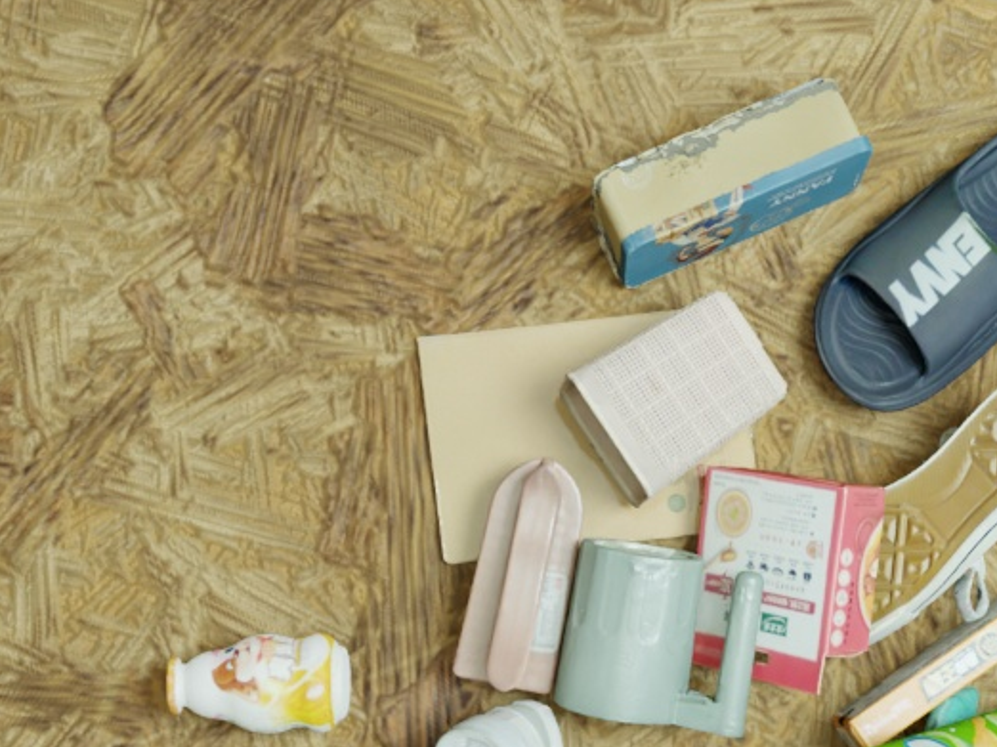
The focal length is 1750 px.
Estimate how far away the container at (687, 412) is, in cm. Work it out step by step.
Endpoints: (591, 447), (760, 340)
Actual span ≈ 12.4 cm
Span in pixels = √((760 − 591)² + (447 − 340)²) = 200 px
Distance from the camera = focal length × actual span ÷ span in pixels = 1750 × 12.4 ÷ 200 = 108.5 cm
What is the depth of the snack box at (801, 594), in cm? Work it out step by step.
Endpoints: (788, 475), (788, 689)
Actual span ≈ 13.2 cm
Span in pixels = 689 − 475 = 214 px
Distance from the camera = focal length × actual span ÷ span in pixels = 1750 × 13.2 ÷ 214 = 107.9 cm
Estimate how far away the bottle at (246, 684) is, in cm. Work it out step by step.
Endpoints: (164, 684), (351, 684)
Actual span ≈ 11.6 cm
Span in pixels = 351 − 164 = 187 px
Distance from the camera = focal length × actual span ÷ span in pixels = 1750 × 11.6 ÷ 187 = 108.6 cm
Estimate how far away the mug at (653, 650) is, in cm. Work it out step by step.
Endpoints: (566, 623), (755, 654)
Actual span ≈ 11.8 cm
Span in pixels = √((755 − 566)² + (654 − 623)²) = 192 px
Distance from the camera = focal length × actual span ÷ span in pixels = 1750 × 11.8 ÷ 192 = 107.6 cm
